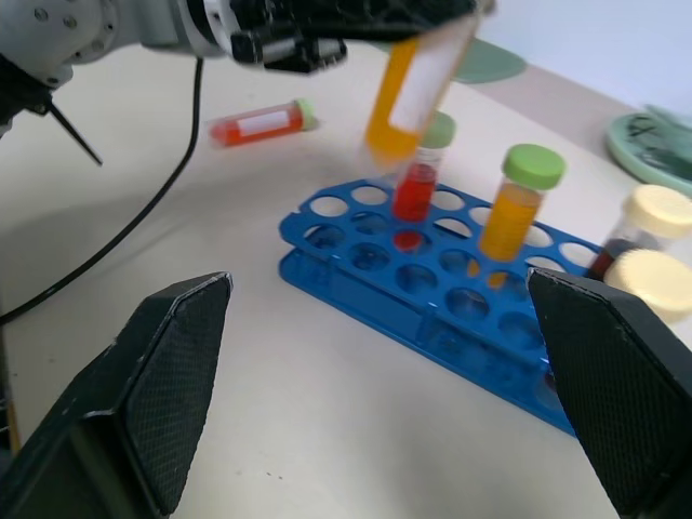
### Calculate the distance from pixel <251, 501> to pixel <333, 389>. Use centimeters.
7.5 centimeters

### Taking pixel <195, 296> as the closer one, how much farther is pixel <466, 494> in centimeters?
14.3 centimeters

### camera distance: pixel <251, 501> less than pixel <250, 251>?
yes

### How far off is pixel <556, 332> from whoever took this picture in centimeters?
8.7 centimeters

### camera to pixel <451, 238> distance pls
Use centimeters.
33.1 centimeters

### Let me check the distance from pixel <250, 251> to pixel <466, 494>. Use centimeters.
22.2 centimeters

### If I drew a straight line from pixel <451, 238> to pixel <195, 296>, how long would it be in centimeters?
27.5 centimeters

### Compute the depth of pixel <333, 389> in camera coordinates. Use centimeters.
26.0 centimeters

